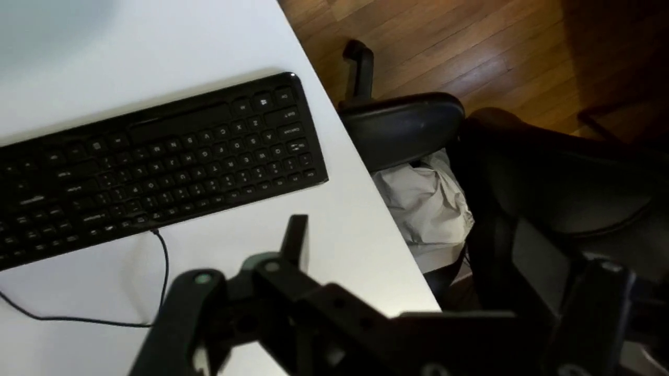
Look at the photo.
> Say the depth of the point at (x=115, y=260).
roughly 19.5 in
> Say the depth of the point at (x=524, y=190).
roughly 23.8 in
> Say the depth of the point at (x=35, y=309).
roughly 20.0 in
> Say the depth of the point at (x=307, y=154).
roughly 17.7 in
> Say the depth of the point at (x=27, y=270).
roughly 19.0 in
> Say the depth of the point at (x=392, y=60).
roughly 45.1 in
